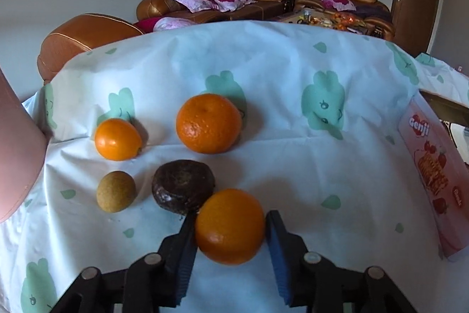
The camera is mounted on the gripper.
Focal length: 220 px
Counting pixel columns from the left edge, does the small olive-coloured fruit located at x=116, y=191 sit in a higher-numbered column than the big orange located at x=208, y=123?
(A) no
(B) yes

(A)

Which direction, right or left, is a sideways-moving arm going if it passes over the big orange located at x=208, y=123 before the small olive-coloured fruit located at x=116, y=191?
(A) right
(B) left

(B)

